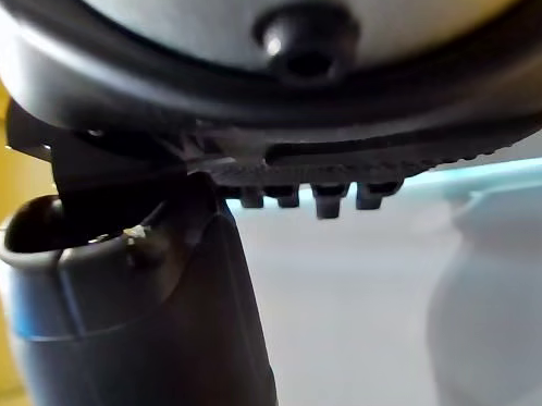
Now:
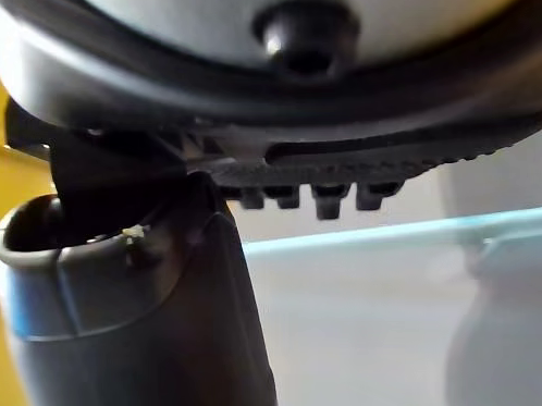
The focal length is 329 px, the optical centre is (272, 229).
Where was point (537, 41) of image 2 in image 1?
on the gripper
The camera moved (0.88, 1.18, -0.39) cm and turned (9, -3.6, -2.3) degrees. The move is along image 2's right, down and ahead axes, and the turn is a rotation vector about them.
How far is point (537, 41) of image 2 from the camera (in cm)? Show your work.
Same point in image 1: it moves with the camera, so can't triangulate
Depth ≈ 5.0 cm
